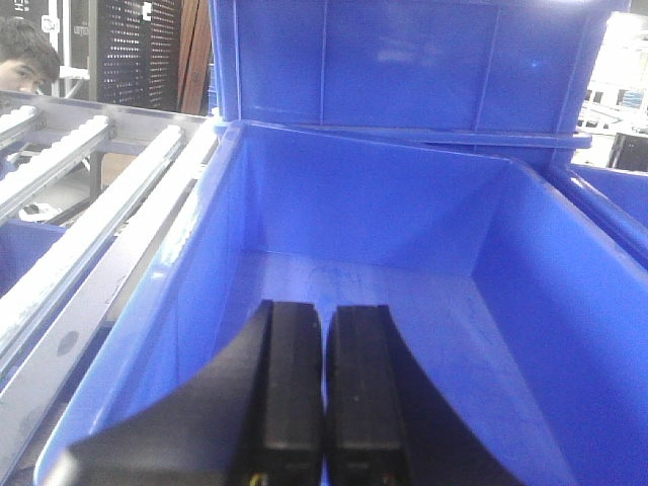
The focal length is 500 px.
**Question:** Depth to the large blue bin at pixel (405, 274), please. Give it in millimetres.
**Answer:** Depth: 654 millimetres.

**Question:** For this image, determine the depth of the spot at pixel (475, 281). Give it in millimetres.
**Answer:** It's 654 millimetres away.

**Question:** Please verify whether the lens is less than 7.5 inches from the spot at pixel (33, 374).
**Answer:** no

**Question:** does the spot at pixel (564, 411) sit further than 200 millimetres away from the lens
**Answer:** yes

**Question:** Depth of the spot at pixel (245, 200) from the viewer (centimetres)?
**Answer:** Maybe 62 centimetres.

